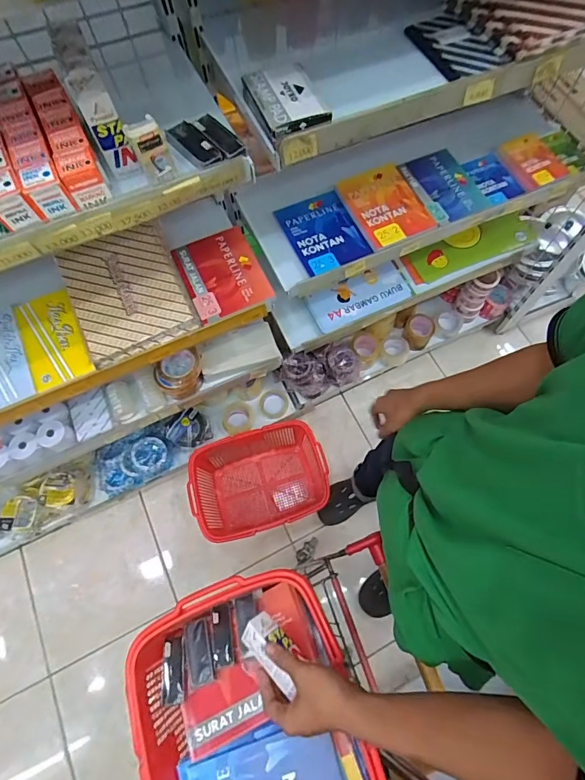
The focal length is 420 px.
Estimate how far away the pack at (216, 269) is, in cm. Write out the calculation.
Edges: (208, 236), (239, 312)
Physical size ≈ 17.4 cm
Size in pixels = √((239 - 208)² + (312 - 236)²) = 82 px
Depth = focal length × physical size / size in pixels = 420 × 17.4 / 82 = 89.1 cm
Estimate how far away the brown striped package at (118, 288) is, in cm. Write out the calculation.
Edges: (106, 236), (149, 349)
Physical size ≈ 24.5 cm
Size in pixels = √((149 - 106)² + (349 - 236)²) = 121 px
Depth = focal length × physical size / size in pixels = 420 × 24.5 / 121 = 85.0 cm
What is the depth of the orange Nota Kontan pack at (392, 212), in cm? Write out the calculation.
Edges: (362, 173), (407, 238)
Physical size ≈ 18.1 cm
Size in pixels = √((407 - 362)² + (238 - 173)²) = 79 px
Depth = focal length × physical size / size in pixels = 420 × 18.1 / 79 = 96.2 cm
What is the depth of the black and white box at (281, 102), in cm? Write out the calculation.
Edges: (266, 69), (305, 131)
Physical size ≈ 10.2 cm
Size in pixels = √((305 - 266)² + (131 - 69)²) = 73 px
Depth = focal length × physical size / size in pixels = 420 × 10.2 / 73 = 58.7 cm
